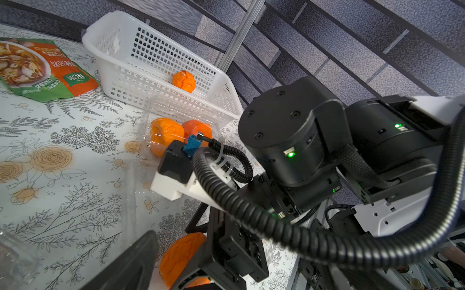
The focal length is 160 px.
Query: I'm aiming for the green packet located at (x=41, y=64): left or right from here? Format: JSON
Result: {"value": "left"}
Query: Along the gripper's pointing direction, how far is the fingertip plane from the green packet located at (x=41, y=64), in millimeters? Format: JSON
Result: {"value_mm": 259}
